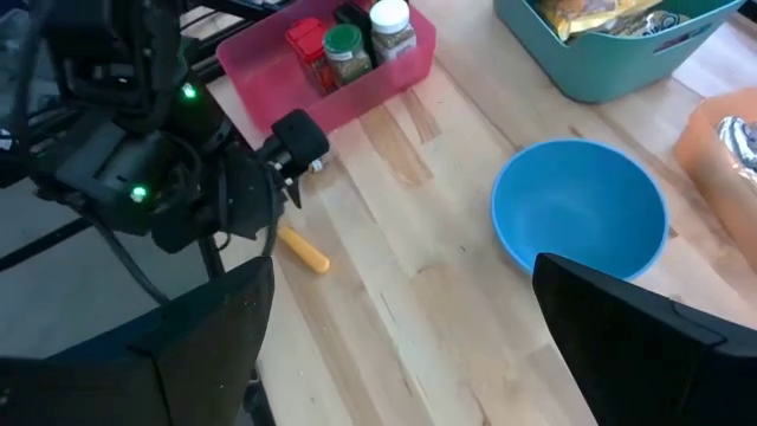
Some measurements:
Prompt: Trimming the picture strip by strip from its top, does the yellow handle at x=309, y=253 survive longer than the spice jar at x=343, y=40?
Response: yes

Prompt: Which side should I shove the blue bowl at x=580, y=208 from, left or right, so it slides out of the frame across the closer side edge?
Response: left

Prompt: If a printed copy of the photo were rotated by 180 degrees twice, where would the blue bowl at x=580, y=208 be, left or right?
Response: right

